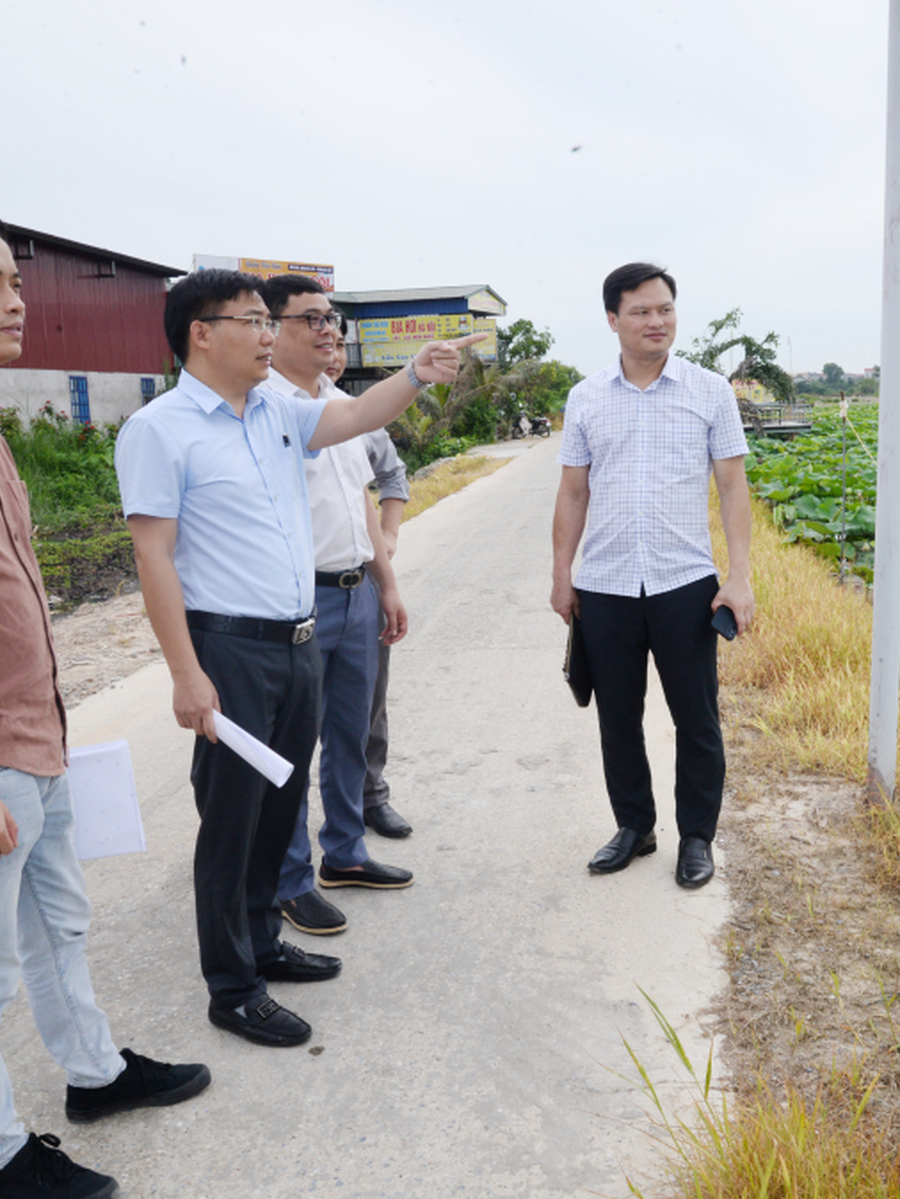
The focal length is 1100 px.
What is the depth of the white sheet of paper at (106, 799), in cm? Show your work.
Opposite edges: (93, 744), (111, 856)
Real size ≈ 22.0 cm
Apparent size = √((111 - 93)² + (856 - 744)²) = 113 px
Distance from the camera = focal length × real size / apparent size = 1100 × 22.0 / 113 = 214.2 cm
